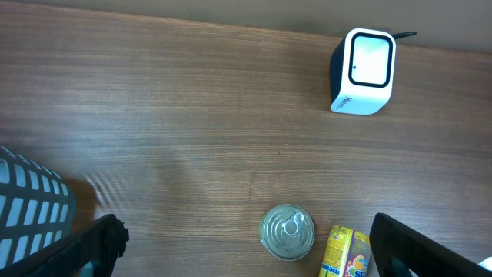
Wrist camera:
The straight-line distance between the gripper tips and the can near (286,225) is 27.7 centimeters.
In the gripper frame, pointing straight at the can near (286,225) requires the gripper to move down.
